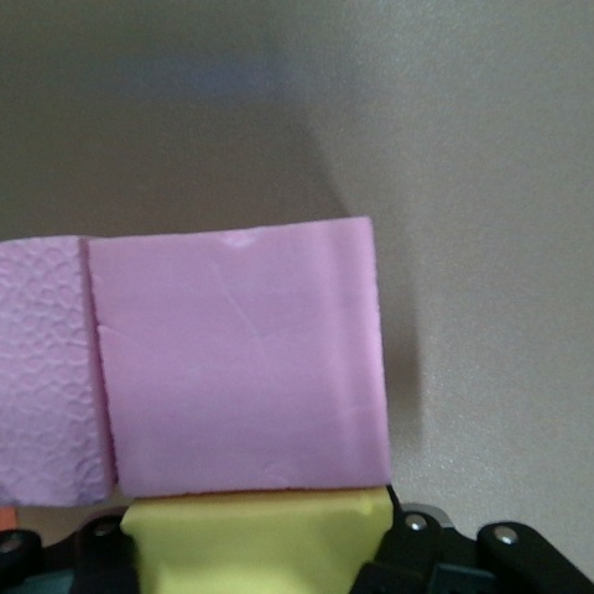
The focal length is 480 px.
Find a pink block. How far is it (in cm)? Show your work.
Pixel: (240, 334)
Edges: (104, 373), (380, 350)
Span in the image = sqrt((380 - 104)^2 + (373 - 350)^2) = 277 px
True span ≈ 6.1 cm
Distance from the camera = focal length * true span / span in the image = 480 * 6.1 / 277 = 10.6 cm
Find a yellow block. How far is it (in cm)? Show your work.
Pixel: (284, 541)
Edges: (137, 548), (379, 540)
Span in the image = sqrt((379 - 137)^2 + (548 - 540)^2) = 242 px
True span ≈ 5.4 cm
Distance from the camera = focal length * true span / span in the image = 480 * 5.4 / 242 = 10.7 cm
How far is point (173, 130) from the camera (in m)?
0.161
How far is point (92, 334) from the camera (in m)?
0.104
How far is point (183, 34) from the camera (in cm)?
15.8
